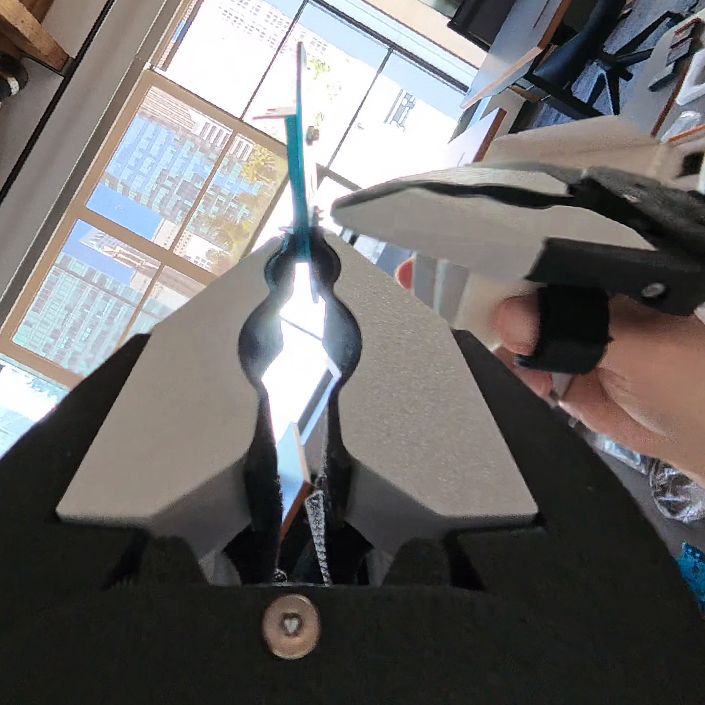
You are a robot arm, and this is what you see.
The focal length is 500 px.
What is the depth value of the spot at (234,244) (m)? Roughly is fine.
Approximately 3.8 m

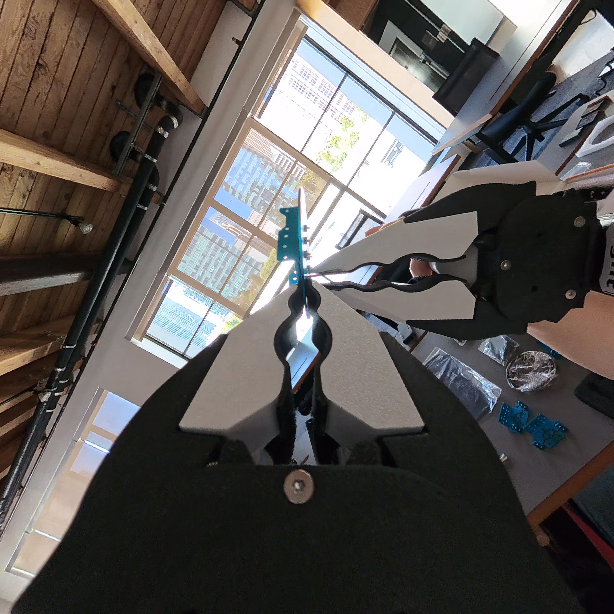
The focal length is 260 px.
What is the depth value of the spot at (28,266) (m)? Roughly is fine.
Approximately 2.4 m

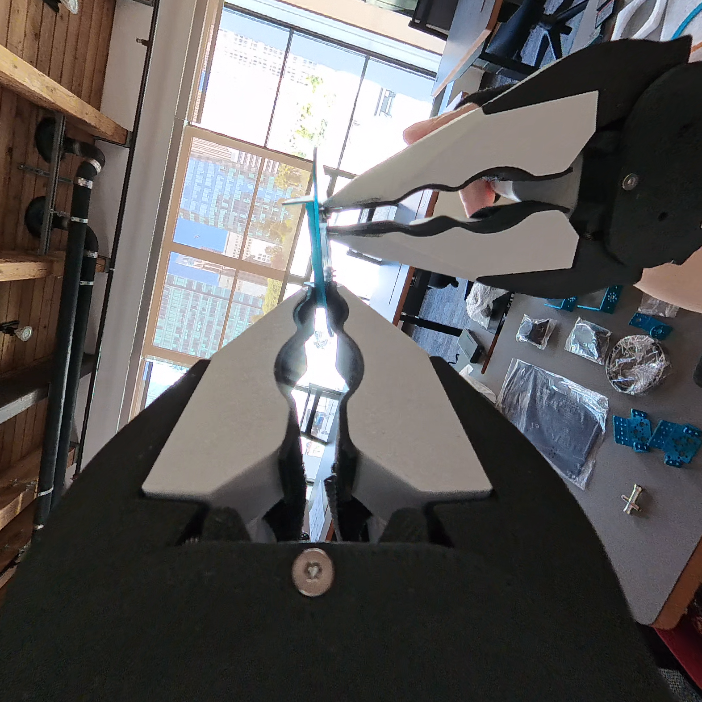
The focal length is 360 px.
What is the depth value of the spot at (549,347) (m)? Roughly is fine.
Approximately 0.8 m

